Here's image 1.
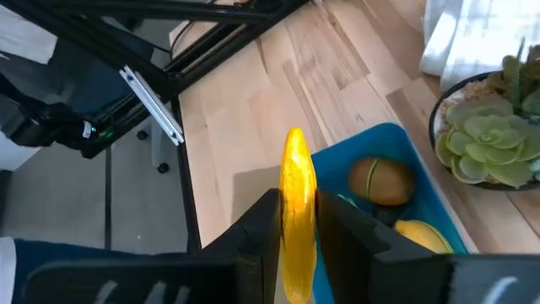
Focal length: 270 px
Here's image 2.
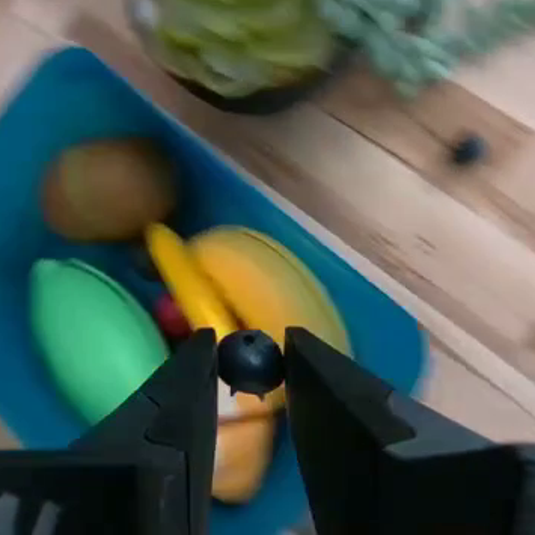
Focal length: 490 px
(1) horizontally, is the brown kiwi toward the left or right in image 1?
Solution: Right
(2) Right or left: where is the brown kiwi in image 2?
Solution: Left
